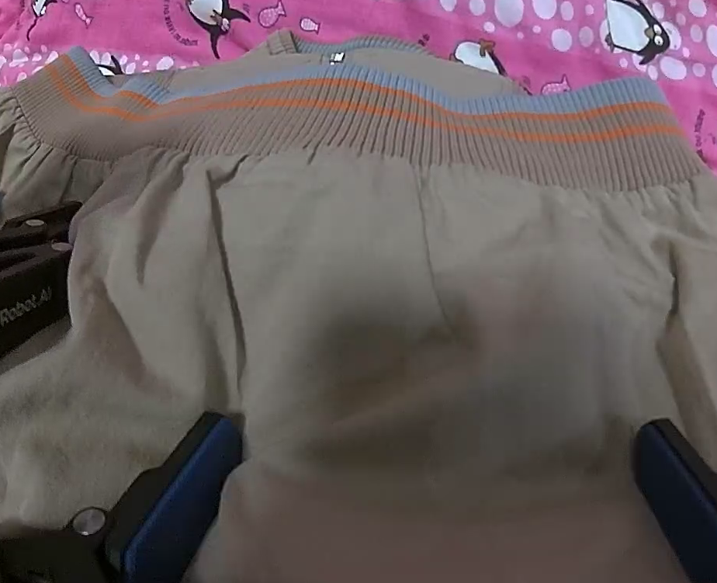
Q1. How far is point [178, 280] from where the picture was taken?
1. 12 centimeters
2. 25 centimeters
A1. 1.

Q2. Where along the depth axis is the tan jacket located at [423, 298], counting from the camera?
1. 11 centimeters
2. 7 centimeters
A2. 1.

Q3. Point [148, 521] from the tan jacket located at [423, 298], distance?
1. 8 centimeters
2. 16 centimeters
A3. 1.

